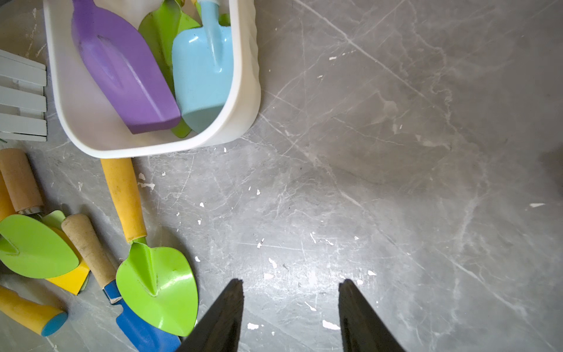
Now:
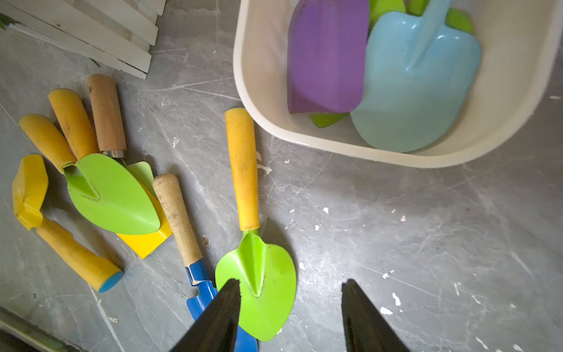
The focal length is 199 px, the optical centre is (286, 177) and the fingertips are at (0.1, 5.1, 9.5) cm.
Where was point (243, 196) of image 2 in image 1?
[122, 213]
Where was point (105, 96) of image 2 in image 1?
[13, 165]
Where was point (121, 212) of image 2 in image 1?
[40, 259]
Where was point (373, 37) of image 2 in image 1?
[176, 57]
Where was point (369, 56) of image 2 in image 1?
[178, 73]
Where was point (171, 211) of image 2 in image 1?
[80, 244]
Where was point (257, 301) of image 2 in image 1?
[157, 299]
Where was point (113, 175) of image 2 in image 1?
[28, 229]
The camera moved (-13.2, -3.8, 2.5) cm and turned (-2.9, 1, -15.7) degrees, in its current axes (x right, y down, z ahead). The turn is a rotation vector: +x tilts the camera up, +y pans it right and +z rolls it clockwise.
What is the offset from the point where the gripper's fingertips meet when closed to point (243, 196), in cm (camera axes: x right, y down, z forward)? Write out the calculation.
Same point in image 1: (122, 213)
Lens distortion: small
With the camera's turn undone = (122, 213) rotated by (2.9, -1, 15.7) degrees = (114, 157)
Parallax in x = 114 - 243 = -129 px
Pixels from centre = 114 - 286 = -172 px
Depth = (focal length * move right - pixels from centre * move ahead) / parallax = (199 * (-13.2) - (-172) * 2.5) / (-129) = (-2626.8 - (-430)) / (-129) = -2196.8 / (-129) = 17.0 cm
Right of the camera = (x - centre x) * depth / focal length = (243 - 286) * 17.0 / 199 = -3.7 cm
Down from the camera = (y - centre y) * depth / focal length = (196 - 177) * 17.0 / 199 = 1.6 cm
Offset = (right, down, depth) - fingertips = (-3.7, 1.6, 17.0) - (0.1, 5.1, 9.5) = (-3.8, -3.5, 7.5) cm
Is that point where the fingertips would close? no
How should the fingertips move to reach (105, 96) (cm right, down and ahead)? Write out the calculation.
Same point in image 1: (13, 165)
Lens distortion: small
With the camera's turn undone = (13, 165) rotated by (2.9, -1, 15.7) degrees = (14, 78)
Parallax in x = 14 - 105 = -91 px
Pixels from centre = 14 - 286 = -272 px
Depth = (focal length * move right - pixels from centre * move ahead) / parallax = (199 * (-13.2) - (-272) * 2.5) / (-91) = (-2626.8 - (-680)) / (-91) = -1946.8 / (-91) = 21.4 cm
Right of the camera: about -19.6 cm
Down from the camera: about -8.2 cm
Offset = (right, down, depth) - fingertips = (-19.6, -8.2, 21.4) - (0.1, 5.1, 9.5) = (-19.7, -13.3, 11.9) cm
Is that point where the fingertips would close? no
